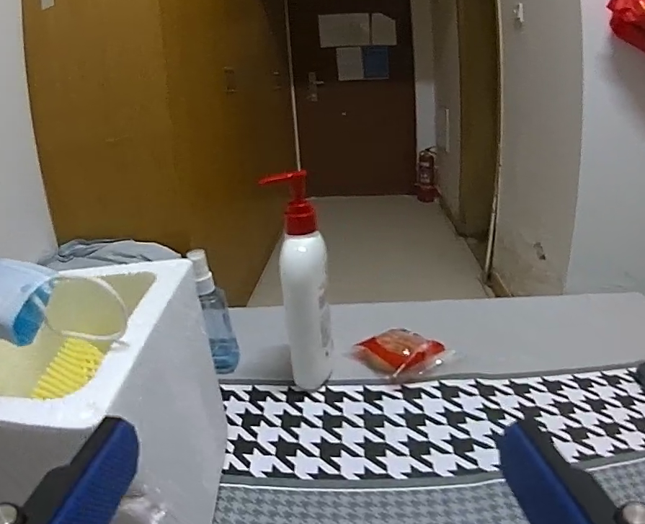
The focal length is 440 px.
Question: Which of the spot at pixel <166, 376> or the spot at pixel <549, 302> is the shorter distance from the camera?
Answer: the spot at pixel <166, 376>

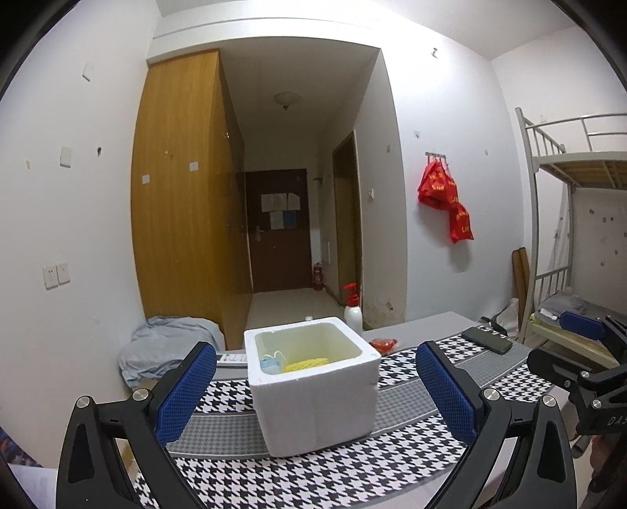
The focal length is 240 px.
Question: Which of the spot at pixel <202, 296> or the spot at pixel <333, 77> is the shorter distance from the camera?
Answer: the spot at pixel <202, 296>

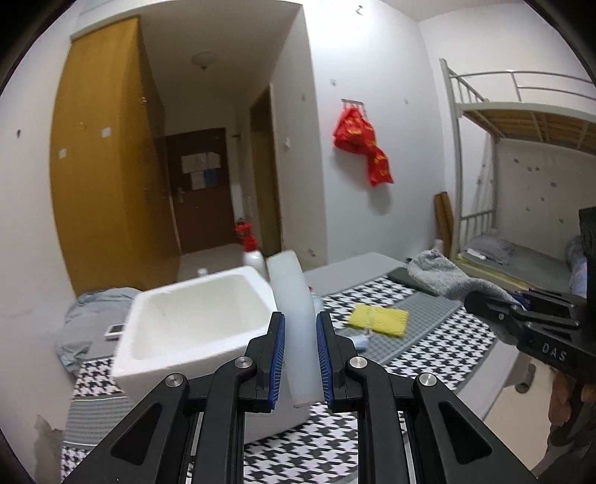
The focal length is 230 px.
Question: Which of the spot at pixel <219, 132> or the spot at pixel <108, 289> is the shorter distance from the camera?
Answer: the spot at pixel <108, 289>

